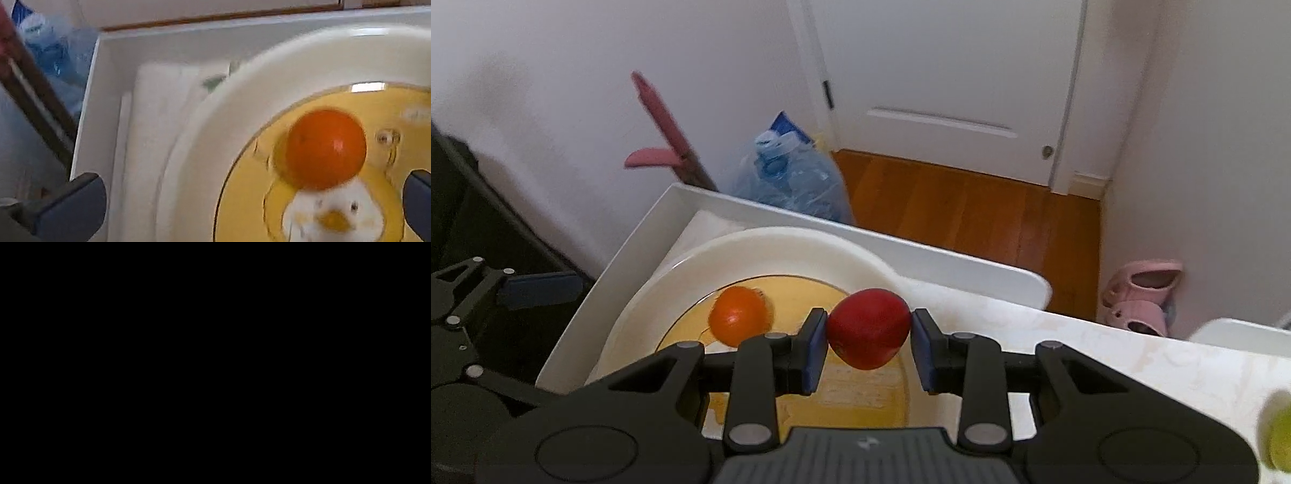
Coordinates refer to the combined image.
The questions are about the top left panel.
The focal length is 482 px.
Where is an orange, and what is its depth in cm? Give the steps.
Pixel: (325, 150)
Edge pixels: (324, 107), (324, 190)
Size in pixels = 190 - 107 = 83 px
Real size ~ 3.5 cm
Depth = focal length * real size / size in pixels = 482 * 3.5 / 83 = 20.3 cm
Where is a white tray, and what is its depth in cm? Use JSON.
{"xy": [106, 86], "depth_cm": 23.3}
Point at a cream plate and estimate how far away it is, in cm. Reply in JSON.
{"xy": [390, 46], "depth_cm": 24.1}
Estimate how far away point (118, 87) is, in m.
0.245
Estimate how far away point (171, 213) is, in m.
0.179
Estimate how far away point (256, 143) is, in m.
0.228
